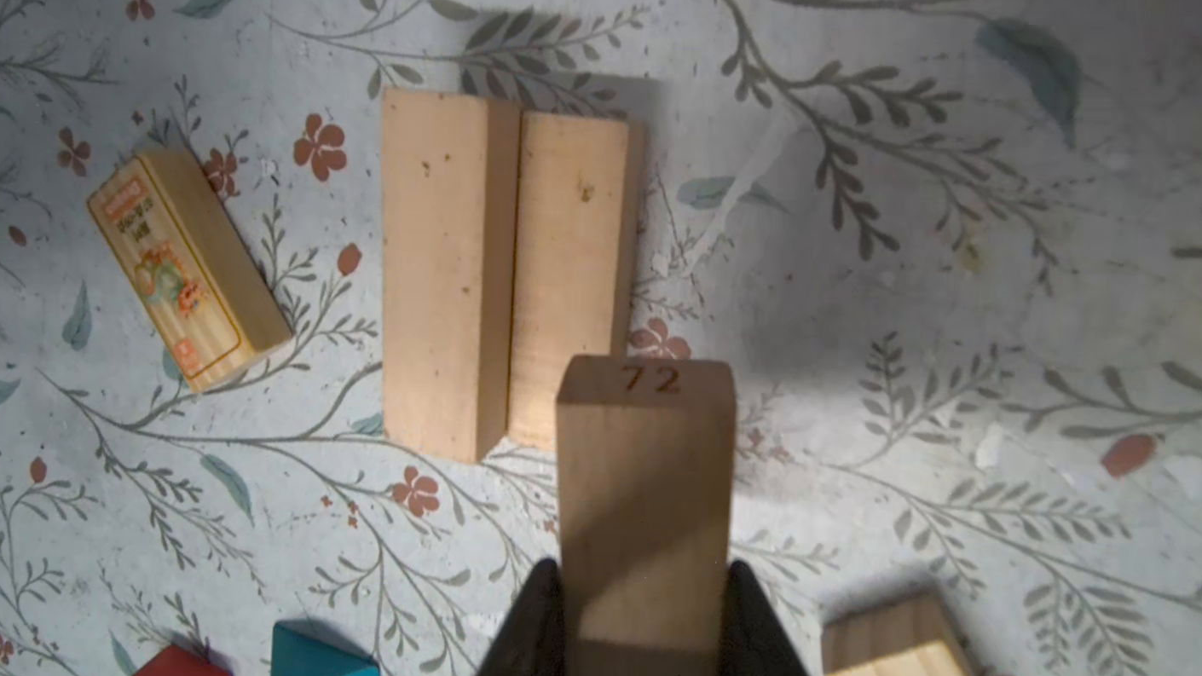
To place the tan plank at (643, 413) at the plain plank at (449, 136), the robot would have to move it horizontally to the left in the image.
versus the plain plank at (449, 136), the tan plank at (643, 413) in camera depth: closer
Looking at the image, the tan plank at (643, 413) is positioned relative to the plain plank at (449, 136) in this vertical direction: down.
